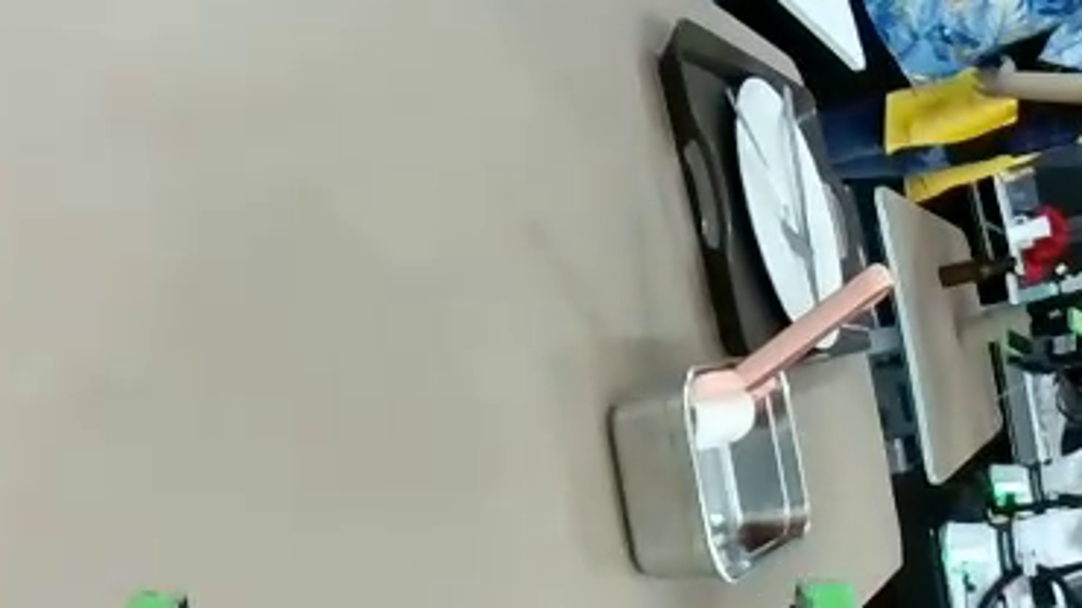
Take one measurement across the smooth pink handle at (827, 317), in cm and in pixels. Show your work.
Physical size ≈ 11.1 cm
Edge pixels: (739, 382), (888, 273)
Size in the image = √((888 − 739)² + (382 − 273)²) = 185 px
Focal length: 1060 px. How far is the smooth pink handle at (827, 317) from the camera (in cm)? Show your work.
Distance from the camera = focal length × physical size ÷ size in the image = 1060 × 11.1 ÷ 185 = 63.6 cm
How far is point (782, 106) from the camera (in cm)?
99.2
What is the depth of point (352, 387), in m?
0.434
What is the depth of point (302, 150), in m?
0.441
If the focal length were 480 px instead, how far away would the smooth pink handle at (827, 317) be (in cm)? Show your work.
Distance from the camera = focal length × physical size ÷ size in the image = 480 × 11.1 ÷ 185 = 28.8 cm
